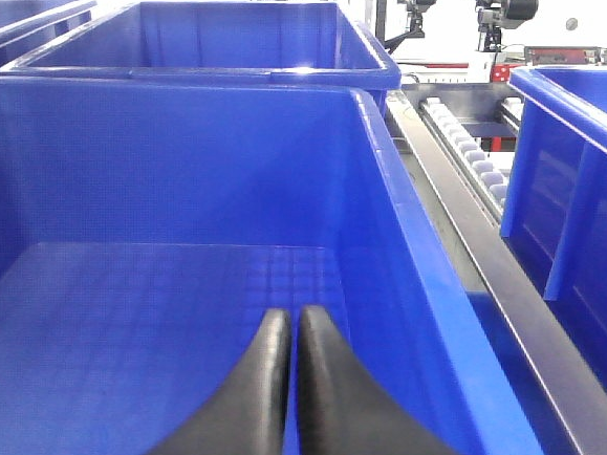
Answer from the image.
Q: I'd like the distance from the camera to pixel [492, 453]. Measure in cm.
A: 13.5 centimeters.
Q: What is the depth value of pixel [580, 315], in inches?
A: 15.6 inches.
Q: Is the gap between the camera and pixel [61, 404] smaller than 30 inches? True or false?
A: True.
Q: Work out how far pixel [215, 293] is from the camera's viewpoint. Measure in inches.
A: 17.1 inches.
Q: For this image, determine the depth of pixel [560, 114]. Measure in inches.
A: 15.4 inches.
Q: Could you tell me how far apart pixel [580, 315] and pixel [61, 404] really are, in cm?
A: 37.0 centimeters.
